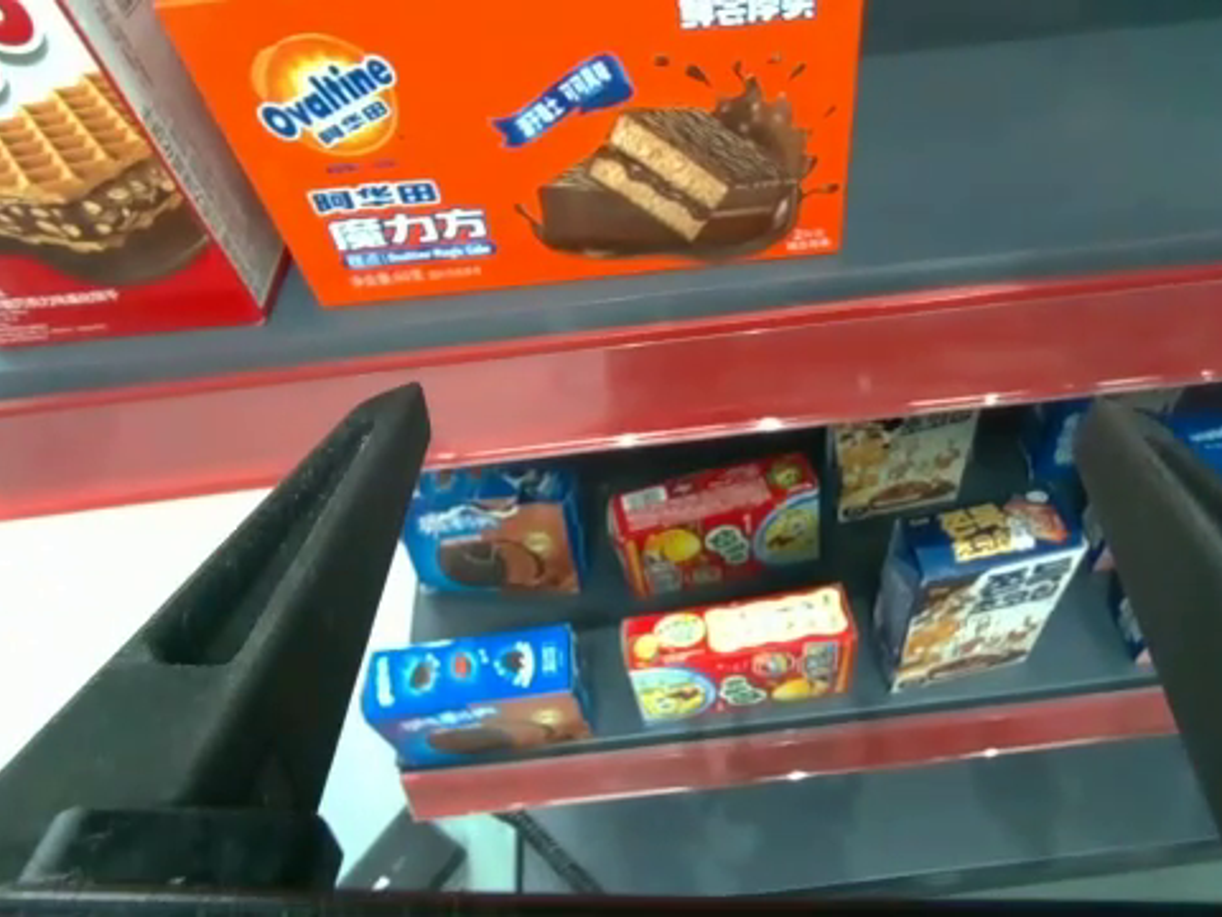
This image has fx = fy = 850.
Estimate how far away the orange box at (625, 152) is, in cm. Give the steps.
True size: about 17.2 cm
Edges: (238, 152), (849, 152)
Size in the image = 849 - 238 = 611 px
Depth = focal length * true size / size in the image = 850 * 17.2 / 611 = 23.9 cm
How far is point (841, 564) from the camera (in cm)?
65.6
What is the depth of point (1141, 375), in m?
0.285
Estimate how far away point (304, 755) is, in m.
0.089
